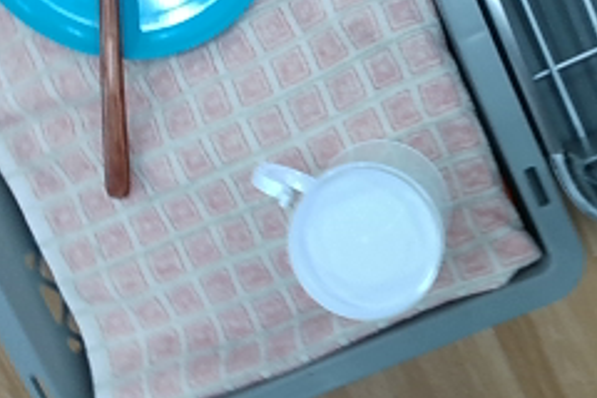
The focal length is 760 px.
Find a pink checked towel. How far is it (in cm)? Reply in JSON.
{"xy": [185, 297], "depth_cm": 41.9}
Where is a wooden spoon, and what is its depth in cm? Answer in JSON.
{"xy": [115, 120], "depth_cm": 38.7}
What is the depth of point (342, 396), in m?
0.526
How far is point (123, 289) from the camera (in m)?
0.419
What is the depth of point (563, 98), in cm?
42.4
